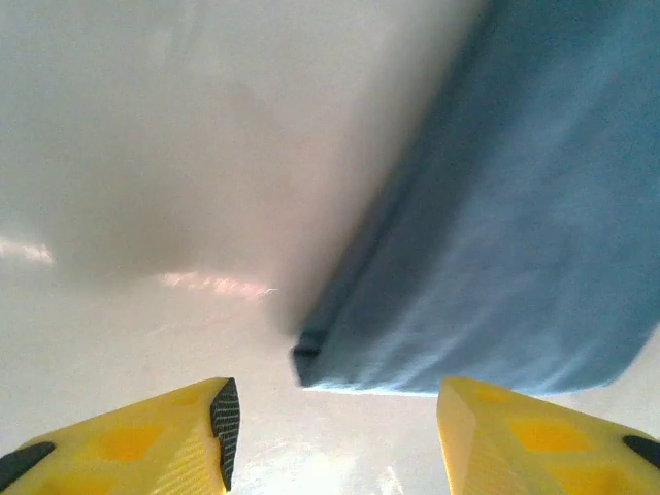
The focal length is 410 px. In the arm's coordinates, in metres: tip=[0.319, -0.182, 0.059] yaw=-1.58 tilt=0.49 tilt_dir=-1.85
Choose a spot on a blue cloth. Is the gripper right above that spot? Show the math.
Blue cloth: at (502, 263)
Where the gripper would land: (277, 301)
Error right in the image ≈ 0.082 m
Error up in the image ≈ -0.006 m, ignoring height (the point only appears above the landing spot because of the viewpoint)
Image right, in the arm's axes = (cos(yaw), sin(yaw)) = (cos(-1.58), sin(-1.58)) = (-0.009, -1.000)
Image up, in the arm's axes = (-sin(yaw), cos(yaw)) = (1.000, -0.009)
Move = error right × image right + error up × image up = 0.082 × (-0.009, -1.000) + (-0.006) × (1.000, -0.009) = (-0.007, -0.082) m
Goal = tip + move = (0.319, -0.182) + (-0.007, -0.082) = (0.312, -0.264) m
Distance to move = √((-0.007)² + (-0.082)²) = 0.082 m
Lined up (within 0.02 m)? 0.082 ≥ 0.02, so no
